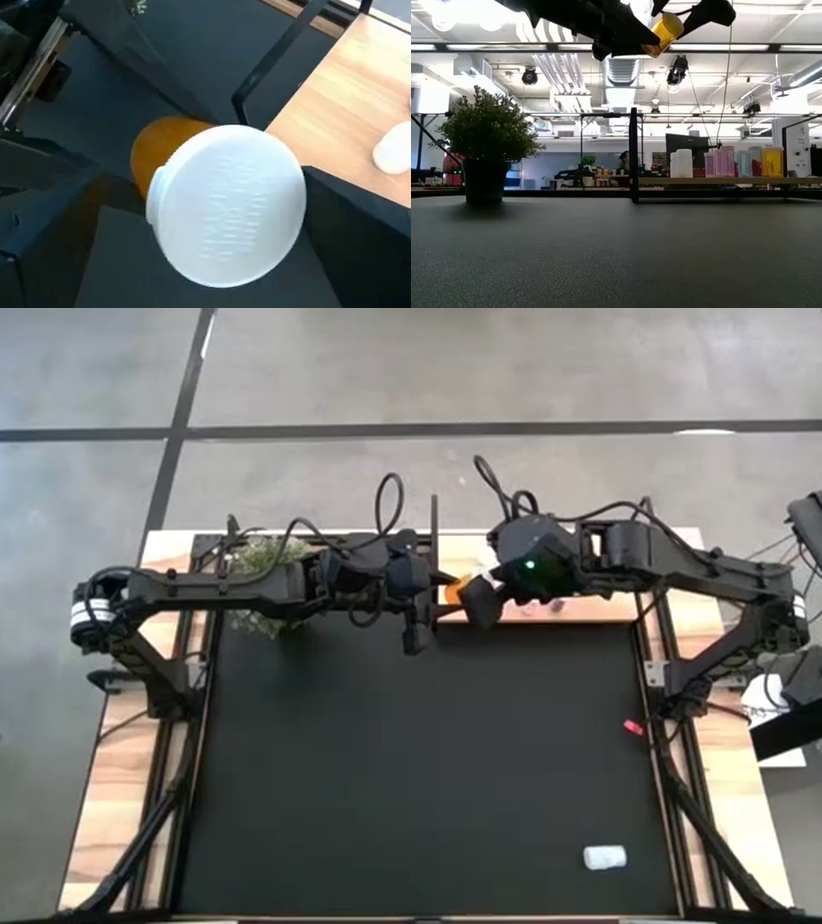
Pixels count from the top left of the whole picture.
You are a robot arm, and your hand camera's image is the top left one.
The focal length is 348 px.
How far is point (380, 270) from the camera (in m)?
0.07
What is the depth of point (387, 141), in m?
0.29
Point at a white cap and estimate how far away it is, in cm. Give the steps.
Location: (228, 203)
Edges: (170, 264), (287, 147)
Apparent size = √((287 - 170)² + (264 - 147)²) = 165 px
True size ≈ 4.3 cm
Distance from the camera = focal length · true size / apparent size = 348 · 4.3 / 165 = 9.1 cm
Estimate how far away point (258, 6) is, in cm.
47.7
